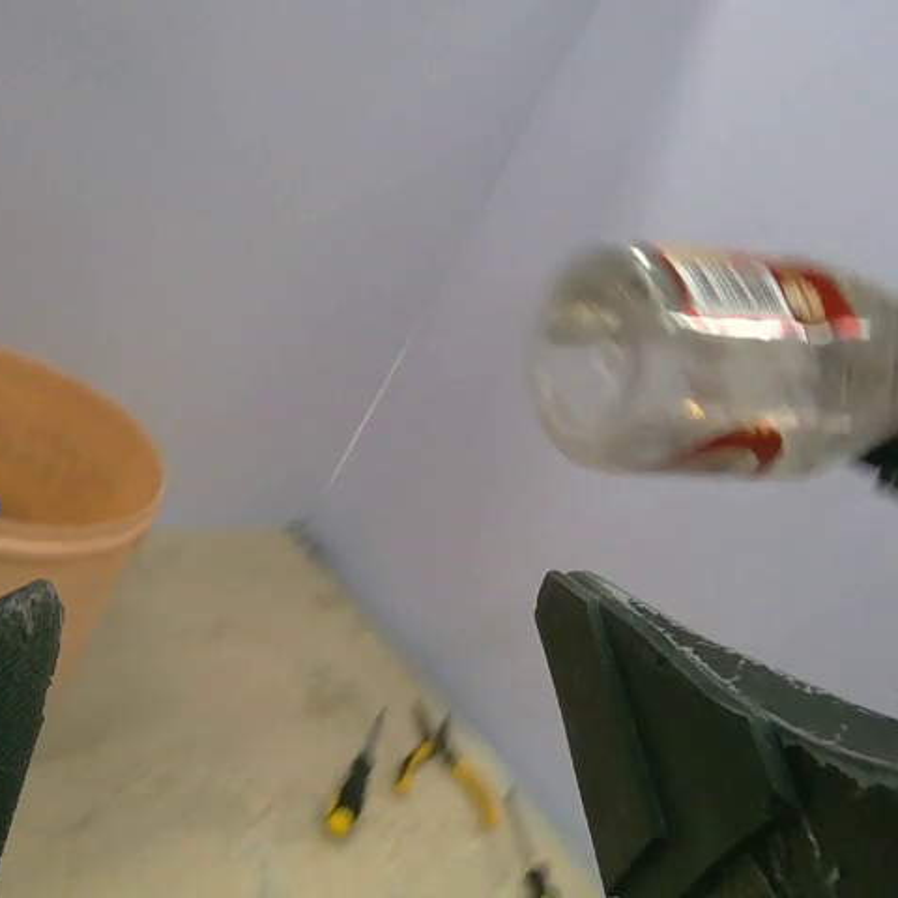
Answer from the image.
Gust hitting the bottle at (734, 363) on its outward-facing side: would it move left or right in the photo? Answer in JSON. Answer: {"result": "left"}
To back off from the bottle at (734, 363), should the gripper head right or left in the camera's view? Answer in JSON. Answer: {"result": "left"}
